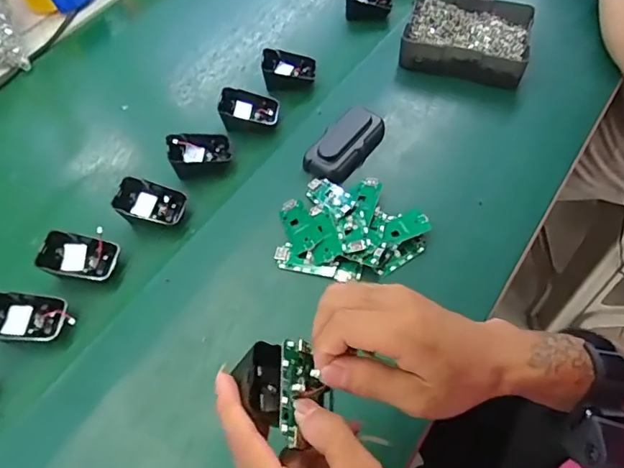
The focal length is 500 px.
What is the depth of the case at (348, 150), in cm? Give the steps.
Edges: (373, 113), (315, 177)
Actual size ≈ 9.9 cm
Apparent size = √((373 − 315)² + (177 − 113)²) = 86 px
Distance = focal length × actual size ÷ apparent size = 500 × 9.9 ÷ 86 = 57.6 cm
